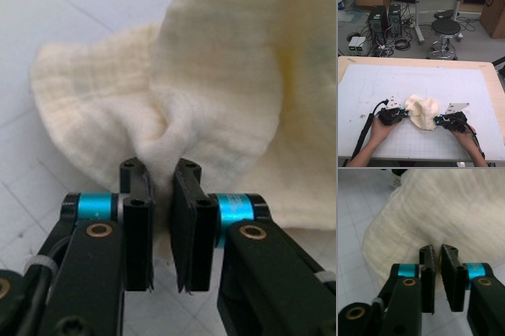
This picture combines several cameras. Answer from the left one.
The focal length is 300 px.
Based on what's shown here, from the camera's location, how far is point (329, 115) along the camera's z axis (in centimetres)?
12.6

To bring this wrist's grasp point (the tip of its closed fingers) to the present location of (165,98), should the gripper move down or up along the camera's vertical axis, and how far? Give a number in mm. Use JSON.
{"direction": "up", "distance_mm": 36}

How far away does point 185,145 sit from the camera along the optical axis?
0.110 m

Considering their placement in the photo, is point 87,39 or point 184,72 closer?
point 184,72

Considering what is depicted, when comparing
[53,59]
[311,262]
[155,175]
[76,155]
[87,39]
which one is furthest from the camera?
[87,39]

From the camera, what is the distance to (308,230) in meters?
0.134

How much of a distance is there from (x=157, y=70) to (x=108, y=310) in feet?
0.366

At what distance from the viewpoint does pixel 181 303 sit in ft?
0.387

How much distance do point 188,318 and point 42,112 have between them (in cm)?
11.0

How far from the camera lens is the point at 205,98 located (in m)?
0.134

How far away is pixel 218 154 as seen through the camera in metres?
0.127

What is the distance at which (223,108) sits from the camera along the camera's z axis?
0.437 feet

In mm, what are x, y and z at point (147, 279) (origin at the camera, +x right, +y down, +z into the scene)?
(-6, 30, 81)

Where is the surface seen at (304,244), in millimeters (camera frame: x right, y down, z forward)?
(53, 30, 127)

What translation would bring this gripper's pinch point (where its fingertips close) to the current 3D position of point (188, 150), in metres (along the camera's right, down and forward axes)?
(0.013, -0.014, 0.005)

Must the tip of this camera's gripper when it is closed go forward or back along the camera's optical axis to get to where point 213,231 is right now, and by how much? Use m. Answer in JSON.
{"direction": "back", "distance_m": 0.033}

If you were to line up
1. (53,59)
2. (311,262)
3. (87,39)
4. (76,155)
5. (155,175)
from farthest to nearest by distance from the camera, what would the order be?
(87,39)
(53,59)
(76,155)
(155,175)
(311,262)

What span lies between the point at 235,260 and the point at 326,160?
88 mm

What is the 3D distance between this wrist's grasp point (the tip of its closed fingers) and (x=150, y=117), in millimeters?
28

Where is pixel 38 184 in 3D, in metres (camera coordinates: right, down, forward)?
(-0.060, 0.007, 0.135)

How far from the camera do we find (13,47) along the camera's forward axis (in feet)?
0.608

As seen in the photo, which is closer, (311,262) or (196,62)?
(311,262)

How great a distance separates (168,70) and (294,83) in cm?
5.2

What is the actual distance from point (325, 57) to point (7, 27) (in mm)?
193

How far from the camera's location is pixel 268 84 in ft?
0.440

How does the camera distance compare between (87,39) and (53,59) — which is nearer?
(53,59)

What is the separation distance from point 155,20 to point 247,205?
0.606 feet
